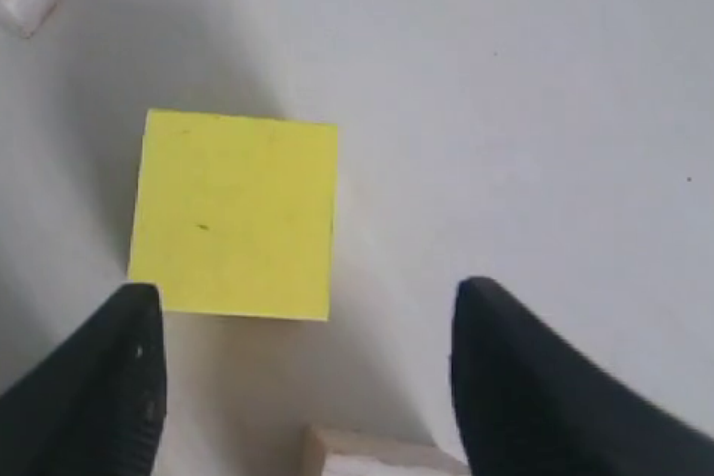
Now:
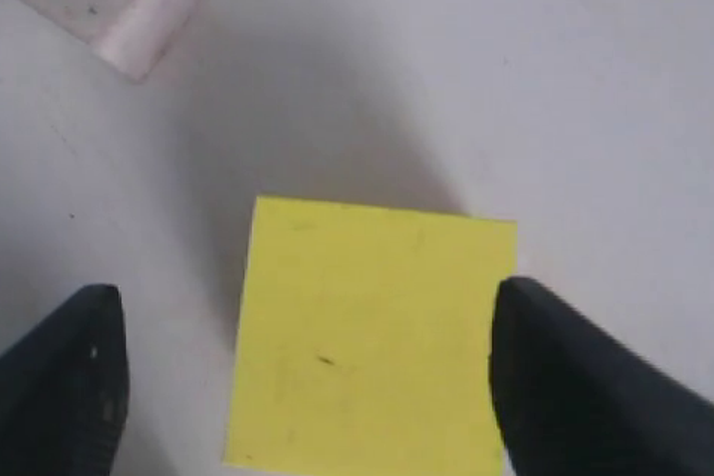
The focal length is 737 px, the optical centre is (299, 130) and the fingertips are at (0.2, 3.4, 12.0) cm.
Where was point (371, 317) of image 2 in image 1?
[236, 195]
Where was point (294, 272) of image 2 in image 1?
[179, 164]
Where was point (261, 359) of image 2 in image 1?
[154, 227]
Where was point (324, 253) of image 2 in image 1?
[202, 150]
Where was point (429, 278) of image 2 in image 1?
[278, 167]
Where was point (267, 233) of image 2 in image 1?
[159, 137]
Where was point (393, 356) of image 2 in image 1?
[253, 222]
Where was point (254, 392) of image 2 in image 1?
[148, 251]
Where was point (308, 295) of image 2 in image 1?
[190, 180]
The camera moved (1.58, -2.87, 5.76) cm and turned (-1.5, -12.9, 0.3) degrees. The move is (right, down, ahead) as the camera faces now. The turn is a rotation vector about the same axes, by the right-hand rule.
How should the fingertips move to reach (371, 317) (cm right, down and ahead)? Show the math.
Match in image 1: (236, 195)
Lens distortion: small
Without the rotation = (236, 195) rotated by (1.5, 12.9, -0.3) degrees = (403, 176)
Shift in y = 176 − 317 = -141 px
Pixels from centre = 176 − 130 = 46 px
Depth = (focal length × move down − pixels from centre × move ahead) / shift = (737 × (-2.87) − 46 × 5.76) / (-141) = (-2115.19 − 264.96) / (-141) = -2380.15 / (-141) = 16.9 cm
Right of the camera = (x − centre x) × depth / focal length = (371 − 299) × 16.9 / 737 = 1.7 cm
Down from the camera = (y − centre y) × depth / focal length = (317 − 130) × 16.9 / 737 = 4.3 cm
From the fingertips = (right, down, depth) − fingertips = (1.7, 4.3, 16.9) − (0.2, 3.4, 12.0) = (1.5, 0.9, 4.9) cm
Would the fingertips close on that exact spot? no
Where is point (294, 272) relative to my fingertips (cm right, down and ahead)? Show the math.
Match in image 1: (179, 164)
Lens distortion: small
Without the rotation = (179, 164) rotated by (1.5, 12.9, -0.3) degrees = (346, 145)
Shift in y = 145 − 272 = -127 px
Pixels from centre = 145 − 130 = 15 px
Depth = (focal length × move down − pixels from centre × move ahead) / shift = (737 × (-2.87) − 15 × 5.76) / (-127) = (-2115.19 − 86.4) / (-127) = -2201.59 / (-127) = 17.3 cm
Right of the camera = (x − centre x) × depth / focal length = (294 − 299) × 17.3 / 737 = -0.1 cm
Down from the camera = (y − centre y) × depth / focal length = (272 − 130) × 17.3 / 737 = 3.3 cm
From the fingertips = (right, down, depth) − fingertips = (-0.1, 3.3, 17.3) − (0.2, 3.4, 12.0) = (-0.3, -0.1, 5.3) cm
Would the fingertips close on that exact spot? no
